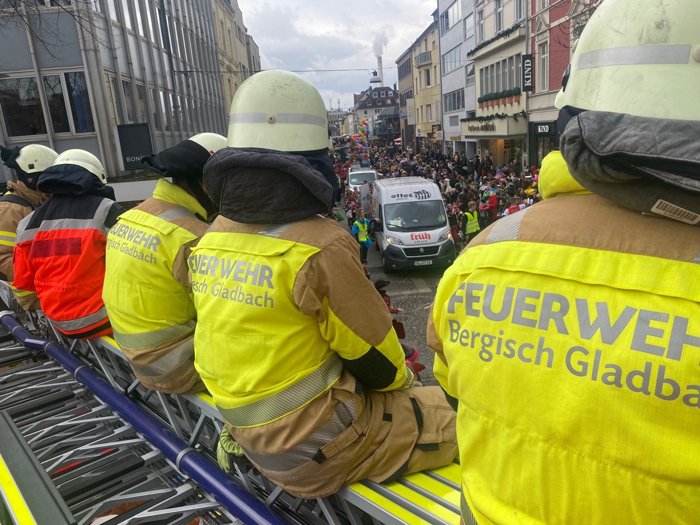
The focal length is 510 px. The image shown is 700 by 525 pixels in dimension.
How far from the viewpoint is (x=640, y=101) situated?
108 centimetres

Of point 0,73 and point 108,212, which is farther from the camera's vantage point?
point 0,73

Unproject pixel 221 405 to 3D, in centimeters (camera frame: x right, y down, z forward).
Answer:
(-55, 61, 218)

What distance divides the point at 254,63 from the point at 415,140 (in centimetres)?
2465

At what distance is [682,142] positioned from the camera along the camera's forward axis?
3.15 ft

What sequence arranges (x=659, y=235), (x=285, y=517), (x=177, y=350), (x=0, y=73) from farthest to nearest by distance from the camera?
(x=0, y=73), (x=177, y=350), (x=285, y=517), (x=659, y=235)

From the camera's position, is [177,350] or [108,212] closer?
[177,350]

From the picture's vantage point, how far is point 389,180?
14.9 metres

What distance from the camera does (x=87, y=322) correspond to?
3670 millimetres

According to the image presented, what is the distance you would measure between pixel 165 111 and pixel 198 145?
21609mm

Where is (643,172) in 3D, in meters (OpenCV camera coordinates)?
(0.58, -0.18, 1.00)

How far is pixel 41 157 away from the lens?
5430 mm

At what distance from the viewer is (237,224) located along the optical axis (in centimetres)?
222

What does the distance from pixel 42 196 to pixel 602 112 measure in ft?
18.3

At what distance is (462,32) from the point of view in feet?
114

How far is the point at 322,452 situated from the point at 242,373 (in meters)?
0.45

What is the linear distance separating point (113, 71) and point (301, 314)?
18.3 meters

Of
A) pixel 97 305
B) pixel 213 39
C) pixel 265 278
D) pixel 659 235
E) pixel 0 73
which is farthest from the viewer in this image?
pixel 213 39

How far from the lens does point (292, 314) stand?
2010mm

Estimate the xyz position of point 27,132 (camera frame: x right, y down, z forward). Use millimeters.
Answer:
(-10054, -4067, 15789)

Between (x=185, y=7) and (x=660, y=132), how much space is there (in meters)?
31.9

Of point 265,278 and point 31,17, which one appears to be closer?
point 265,278

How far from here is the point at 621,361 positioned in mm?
1000
